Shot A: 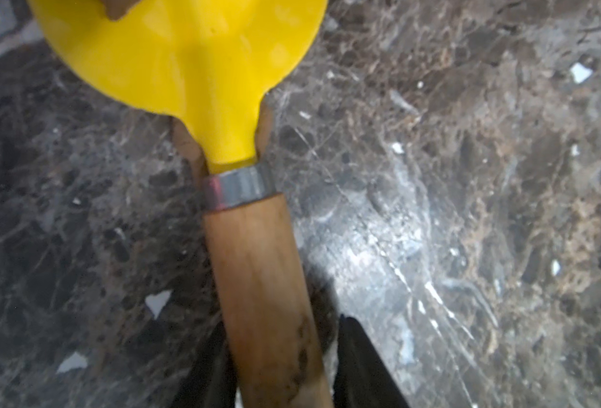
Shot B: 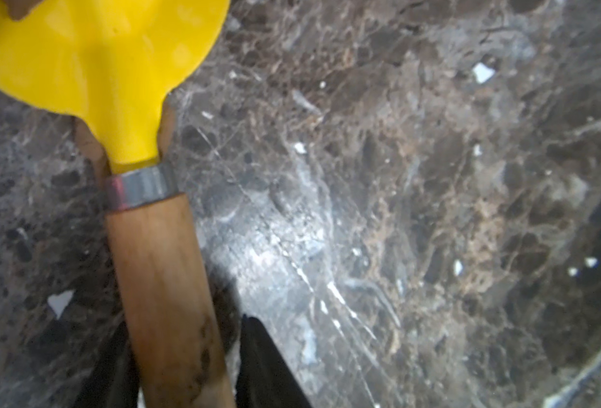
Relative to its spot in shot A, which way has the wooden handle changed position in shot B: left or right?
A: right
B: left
B
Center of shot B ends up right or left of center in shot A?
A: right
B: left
A
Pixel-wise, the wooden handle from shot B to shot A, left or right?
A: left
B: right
B
